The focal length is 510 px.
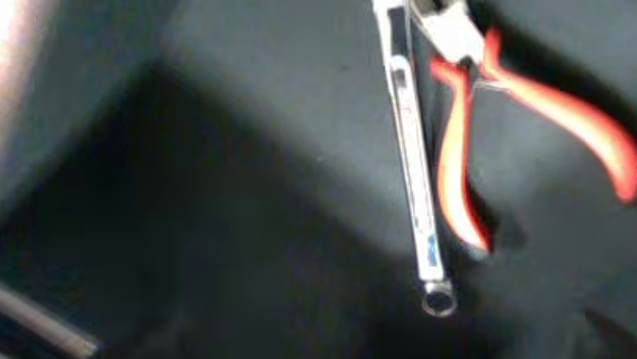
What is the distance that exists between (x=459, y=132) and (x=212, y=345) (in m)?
0.118

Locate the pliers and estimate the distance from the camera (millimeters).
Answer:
(542, 102), 159 millimeters

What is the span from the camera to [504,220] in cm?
19.7

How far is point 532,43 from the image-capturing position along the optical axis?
0.157 meters

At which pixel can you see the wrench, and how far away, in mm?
(404,115), 181 mm

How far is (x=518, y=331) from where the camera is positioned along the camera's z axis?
0.222 metres

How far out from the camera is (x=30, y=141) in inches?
5.97

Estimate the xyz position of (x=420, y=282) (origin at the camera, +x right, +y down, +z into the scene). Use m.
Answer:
(0.046, 0.046, 0.224)

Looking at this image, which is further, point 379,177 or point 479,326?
point 479,326

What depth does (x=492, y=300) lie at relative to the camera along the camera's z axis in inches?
8.66

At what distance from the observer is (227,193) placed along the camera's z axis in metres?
0.227

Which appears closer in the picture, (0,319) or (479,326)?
(479,326)

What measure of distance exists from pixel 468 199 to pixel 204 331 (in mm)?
111

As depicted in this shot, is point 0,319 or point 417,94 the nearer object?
point 417,94

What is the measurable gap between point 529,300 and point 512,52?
0.112 m

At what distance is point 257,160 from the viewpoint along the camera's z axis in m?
0.214

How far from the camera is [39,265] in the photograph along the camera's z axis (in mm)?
177

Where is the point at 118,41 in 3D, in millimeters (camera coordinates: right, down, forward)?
(-59, -41, 156)
